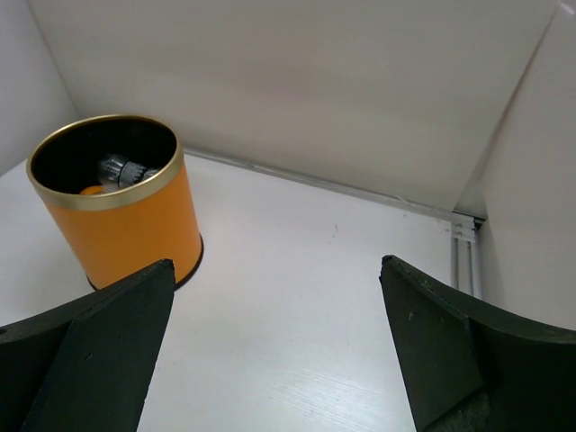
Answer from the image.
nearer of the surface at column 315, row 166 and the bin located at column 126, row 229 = bin located at column 126, row 229
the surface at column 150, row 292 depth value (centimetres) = 12
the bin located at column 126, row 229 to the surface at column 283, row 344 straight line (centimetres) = 32
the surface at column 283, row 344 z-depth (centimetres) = 62
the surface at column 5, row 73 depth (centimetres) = 89
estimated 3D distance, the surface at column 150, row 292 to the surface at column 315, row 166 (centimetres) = 84
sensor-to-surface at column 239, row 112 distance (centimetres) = 90
